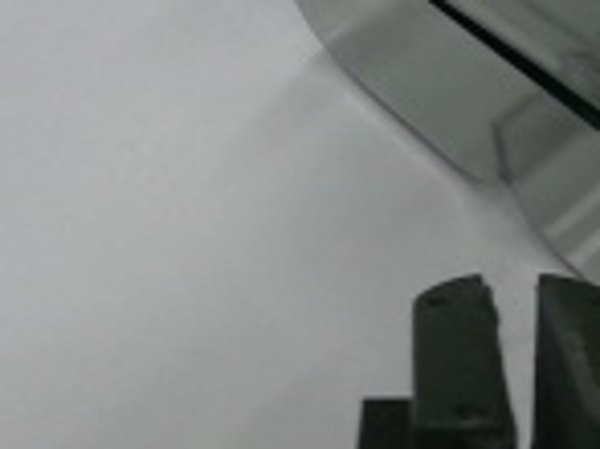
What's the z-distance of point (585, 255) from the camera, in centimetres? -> 14.1 centimetres.
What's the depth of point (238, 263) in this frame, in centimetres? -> 16.2 centimetres.
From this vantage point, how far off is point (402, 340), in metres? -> 0.144 metres.
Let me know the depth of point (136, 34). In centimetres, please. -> 20.2 centimetres.
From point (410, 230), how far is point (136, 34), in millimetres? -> 82 millimetres.
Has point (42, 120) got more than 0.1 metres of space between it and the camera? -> Yes.
